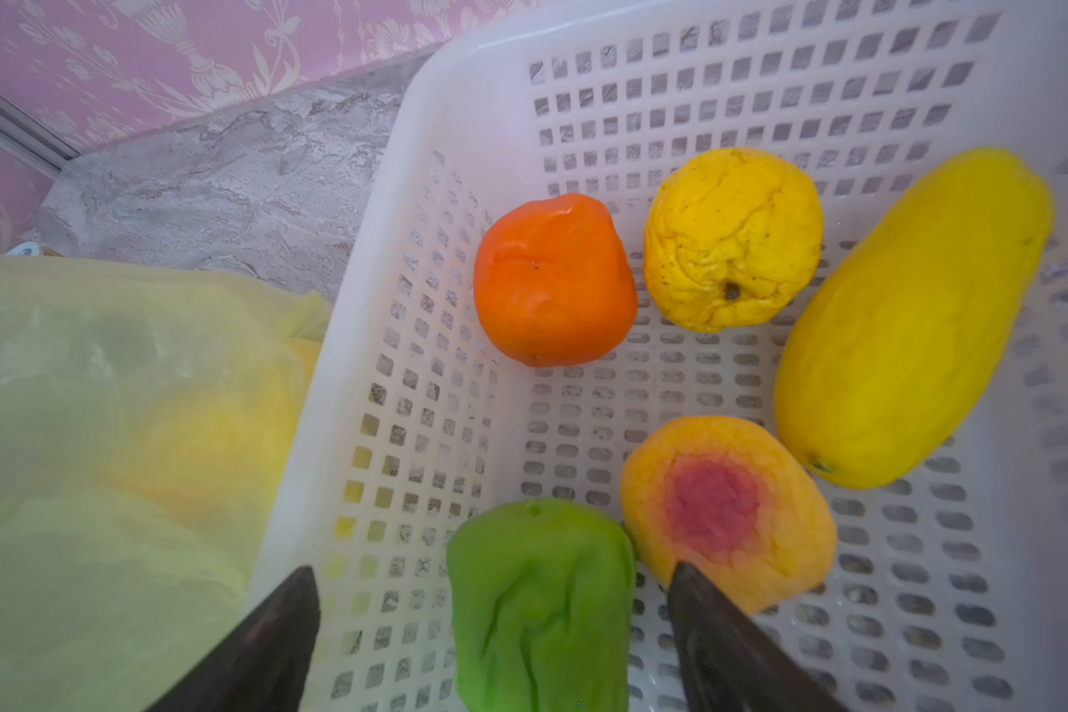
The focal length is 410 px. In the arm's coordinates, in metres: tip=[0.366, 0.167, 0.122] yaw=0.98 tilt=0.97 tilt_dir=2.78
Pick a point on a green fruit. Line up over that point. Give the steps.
Green fruit: at (540, 611)
Spot straight below the gripper: (517, 583)
Gap right in the image ≈ 0.005 m
Gap up in the image ≈ -0.006 m
Image right, in the arm's axes = (cos(yaw), sin(yaw)) = (cos(0.98), sin(0.98)) = (0.557, 0.830)
Image up, in the arm's axes = (-sin(yaw), cos(yaw)) = (-0.830, 0.557)
Move = gap right * image right + gap up * image up = 0.005 * (0.557, 0.830) + (-0.006) * (-0.830, 0.557) = (0.008, 0.001) m
Goal = tip + move = (0.366, 0.167) + (0.008, 0.001) = (0.374, 0.168) m
Distance to move = sqrt(0.008^2 + 0.001^2) = 0.008 m
Lined up already (within 0.02 m)? 0.008 < 0.02, so yes
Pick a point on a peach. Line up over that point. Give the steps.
Peach: at (729, 509)
Spot straight below the gripper: (517, 583)
Gap right in the image ≈ 0.061 m
Gap up in the image ≈ 0.018 m
Image right, in the arm's axes = (cos(yaw), sin(yaw)) = (cos(0.98), sin(0.98)) = (0.557, 0.830)
Image up, in the arm's axes = (-sin(yaw), cos(yaw)) = (-0.830, 0.557)
Move = gap right * image right + gap up * image up = 0.061 * (0.557, 0.830) + 0.018 * (-0.830, 0.557) = (0.019, 0.061) m
Goal = tip + move = (0.366, 0.167) + (0.019, 0.061) = (0.385, 0.228) m
Distance to move = sqrt(0.019^2 + 0.061^2) = 0.064 m
Lined up already (within 0.02 m)? 0.064 >= 0.02, so no
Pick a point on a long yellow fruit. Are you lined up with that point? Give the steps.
Long yellow fruit: at (912, 316)
Spot straight below the gripper: (517, 583)
Gap right in the image ≈ 0.128 m
Gap up in the image ≈ 0.070 m
Image right, in the arm's axes = (cos(yaw), sin(yaw)) = (cos(0.98), sin(0.98)) = (0.557, 0.830)
Image up, in the arm's axes = (-sin(yaw), cos(yaw)) = (-0.830, 0.557)
Move = gap right * image right + gap up * image up = 0.128 * (0.557, 0.830) + 0.070 * (-0.830, 0.557) = (0.013, 0.145) m
Goal = tip + move = (0.366, 0.167) + (0.013, 0.145) = (0.379, 0.312) m
Distance to move = sqrt(0.013^2 + 0.145^2) = 0.146 m
Lined up (within 0.02 m)? 0.146 >= 0.02, so no
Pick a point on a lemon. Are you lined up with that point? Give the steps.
Lemon: at (732, 240)
Spot straight below the gripper: (517, 583)
Gap right in the image ≈ 0.083 m
Gap up in the image ≈ 0.104 m
Image right, in the arm's axes = (cos(yaw), sin(yaw)) = (cos(0.98), sin(0.98)) = (0.557, 0.830)
Image up, in the arm's axes = (-sin(yaw), cos(yaw)) = (-0.830, 0.557)
Move = gap right * image right + gap up * image up = 0.083 * (0.557, 0.830) + 0.104 * (-0.830, 0.557) = (-0.040, 0.127) m
Goal = tip + move = (0.366, 0.167) + (-0.040, 0.127) = (0.326, 0.294) m
Distance to move = sqrt((-0.040)^2 + 0.127^2) = 0.133 m
Lined up (within 0.02 m)? 0.133 >= 0.02, so no
